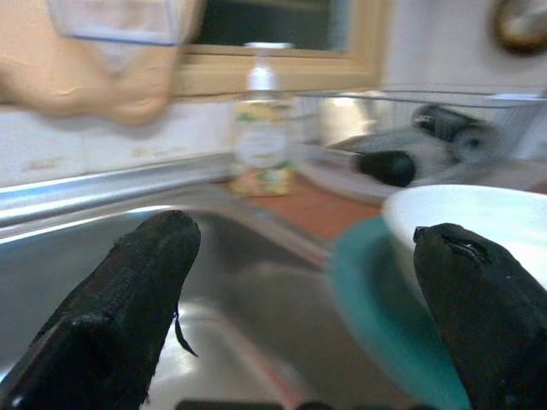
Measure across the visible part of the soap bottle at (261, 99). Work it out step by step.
Actual size ~ 18.1 cm
Edges: (261, 43), (261, 195)
Apparent size = 195 - 43 = 152 px
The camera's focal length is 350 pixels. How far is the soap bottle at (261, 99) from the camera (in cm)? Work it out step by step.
Distance = focal length * actual size / apparent size = 350 * 18.1 / 152 = 41.7 cm
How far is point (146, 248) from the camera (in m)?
0.08
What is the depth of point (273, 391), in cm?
34.0
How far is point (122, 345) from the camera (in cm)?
6.2
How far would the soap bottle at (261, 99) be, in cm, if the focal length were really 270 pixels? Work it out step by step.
Distance = focal length * actual size / apparent size = 270 * 18.1 / 152 = 32.2 cm
